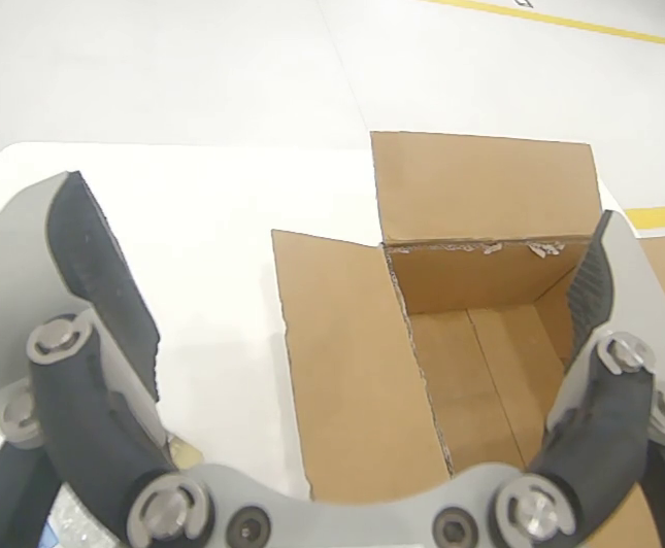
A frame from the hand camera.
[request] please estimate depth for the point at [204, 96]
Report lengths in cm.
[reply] about 158.8 centimetres
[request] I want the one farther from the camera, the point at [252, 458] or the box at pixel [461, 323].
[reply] the box at pixel [461, 323]
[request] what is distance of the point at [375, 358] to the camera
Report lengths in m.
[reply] about 0.401 metres
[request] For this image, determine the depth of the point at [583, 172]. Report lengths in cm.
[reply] about 57.5 centimetres
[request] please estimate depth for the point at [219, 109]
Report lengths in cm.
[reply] about 158.0 centimetres
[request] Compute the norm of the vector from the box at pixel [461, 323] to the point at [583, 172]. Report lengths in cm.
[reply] about 24.3 centimetres
